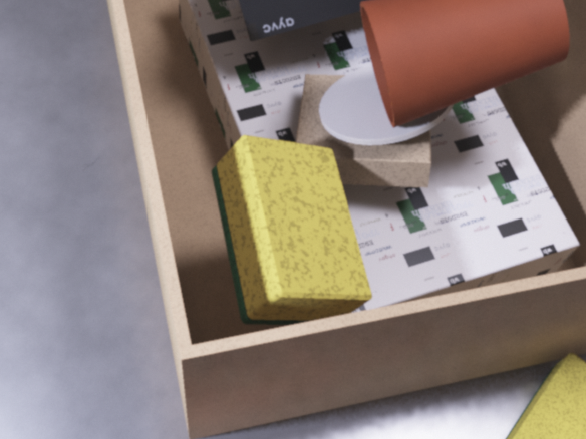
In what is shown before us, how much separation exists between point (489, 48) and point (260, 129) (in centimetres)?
17.6

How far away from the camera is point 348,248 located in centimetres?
47.9

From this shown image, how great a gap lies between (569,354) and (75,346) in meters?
0.324

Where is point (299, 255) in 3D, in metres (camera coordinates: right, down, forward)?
(0.003, 0.019, 0.456)

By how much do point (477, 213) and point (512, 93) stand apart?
0.484ft

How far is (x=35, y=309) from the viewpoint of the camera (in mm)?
571

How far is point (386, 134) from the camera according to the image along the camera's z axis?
508mm

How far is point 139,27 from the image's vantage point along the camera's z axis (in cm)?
68.1

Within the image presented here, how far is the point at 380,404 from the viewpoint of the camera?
56.2 cm

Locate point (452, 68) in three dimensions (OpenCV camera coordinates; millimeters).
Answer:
(87, -82, 466)

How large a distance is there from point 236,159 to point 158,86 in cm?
20.2

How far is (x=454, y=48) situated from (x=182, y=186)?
9.44 inches

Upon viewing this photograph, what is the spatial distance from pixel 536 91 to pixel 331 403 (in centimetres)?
27.6

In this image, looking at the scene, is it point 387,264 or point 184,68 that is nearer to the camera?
point 387,264

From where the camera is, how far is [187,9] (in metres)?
0.640

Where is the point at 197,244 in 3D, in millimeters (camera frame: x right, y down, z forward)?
(-68, 17, 599)

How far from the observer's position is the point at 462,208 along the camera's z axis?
0.566 metres

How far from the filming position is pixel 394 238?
552mm

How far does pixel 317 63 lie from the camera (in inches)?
24.02
